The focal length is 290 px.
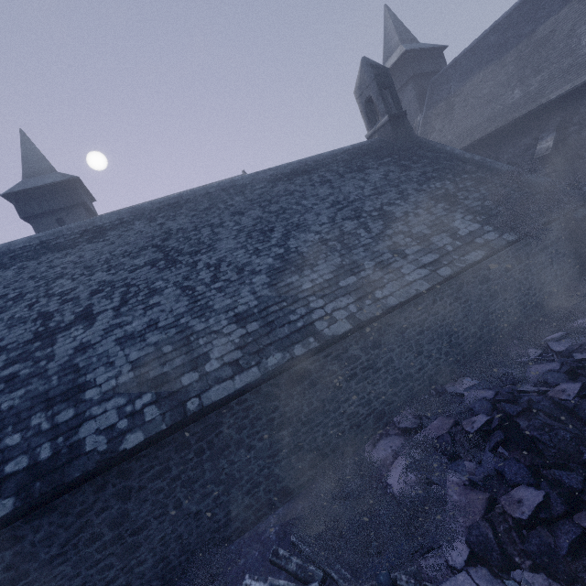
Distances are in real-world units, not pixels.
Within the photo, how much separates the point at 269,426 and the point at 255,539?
2.15 metres

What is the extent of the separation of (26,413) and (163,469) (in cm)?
300

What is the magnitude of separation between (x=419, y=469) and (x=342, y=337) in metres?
2.95

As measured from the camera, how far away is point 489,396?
257 inches

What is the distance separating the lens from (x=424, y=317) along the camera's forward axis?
26.5 feet

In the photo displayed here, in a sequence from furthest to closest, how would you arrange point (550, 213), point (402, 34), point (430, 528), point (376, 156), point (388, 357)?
point (402, 34) → point (376, 156) → point (550, 213) → point (388, 357) → point (430, 528)

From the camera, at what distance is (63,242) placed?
1029 centimetres

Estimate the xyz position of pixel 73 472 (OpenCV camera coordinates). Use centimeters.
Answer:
(-380, 312, 508)

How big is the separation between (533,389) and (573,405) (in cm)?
85

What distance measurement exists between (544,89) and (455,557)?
62.2 ft

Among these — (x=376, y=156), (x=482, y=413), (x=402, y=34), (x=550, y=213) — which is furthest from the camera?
(x=402, y=34)

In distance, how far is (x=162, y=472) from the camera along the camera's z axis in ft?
18.6

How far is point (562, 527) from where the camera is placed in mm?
3686

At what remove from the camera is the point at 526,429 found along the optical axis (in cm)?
495

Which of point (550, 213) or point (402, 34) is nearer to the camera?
point (550, 213)

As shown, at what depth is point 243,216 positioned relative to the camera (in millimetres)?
10750

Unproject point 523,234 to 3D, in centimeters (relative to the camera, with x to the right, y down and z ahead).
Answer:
(712, -180, 905)

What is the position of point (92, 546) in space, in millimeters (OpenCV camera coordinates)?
(-3582, 4513, 5223)

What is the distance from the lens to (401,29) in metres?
22.5

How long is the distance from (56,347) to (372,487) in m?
7.71

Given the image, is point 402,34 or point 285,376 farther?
point 402,34

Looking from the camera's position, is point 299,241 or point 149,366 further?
point 299,241

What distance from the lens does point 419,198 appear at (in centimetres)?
1116
